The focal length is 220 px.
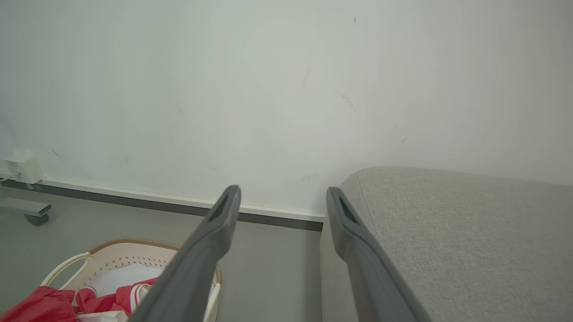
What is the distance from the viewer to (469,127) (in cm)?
51.2

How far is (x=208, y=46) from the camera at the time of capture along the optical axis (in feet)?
1.603

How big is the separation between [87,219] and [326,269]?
794 mm

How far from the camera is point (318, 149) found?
0.590 metres

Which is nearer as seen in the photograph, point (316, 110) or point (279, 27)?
point (279, 27)

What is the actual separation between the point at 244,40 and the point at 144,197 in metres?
0.598

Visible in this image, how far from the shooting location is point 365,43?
1.478ft

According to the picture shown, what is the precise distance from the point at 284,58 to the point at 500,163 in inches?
24.47

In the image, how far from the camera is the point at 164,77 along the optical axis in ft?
1.754

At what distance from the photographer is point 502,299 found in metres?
0.196

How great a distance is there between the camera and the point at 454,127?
51.7 centimetres

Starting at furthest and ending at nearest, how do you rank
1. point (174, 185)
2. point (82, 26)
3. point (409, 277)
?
1. point (174, 185)
2. point (82, 26)
3. point (409, 277)

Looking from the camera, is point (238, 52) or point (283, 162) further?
point (283, 162)

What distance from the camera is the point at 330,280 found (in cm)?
37.2

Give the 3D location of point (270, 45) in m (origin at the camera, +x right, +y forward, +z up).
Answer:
(-0.029, 0.475, 0.293)

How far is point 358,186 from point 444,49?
1.144 feet

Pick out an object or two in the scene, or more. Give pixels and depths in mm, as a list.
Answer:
- seat (456,233): 269 mm
- clothing (54,303): 326 mm
- basket (121,256): 487 mm

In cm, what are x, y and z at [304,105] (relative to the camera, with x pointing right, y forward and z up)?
(4.9, 53.3, 18.0)
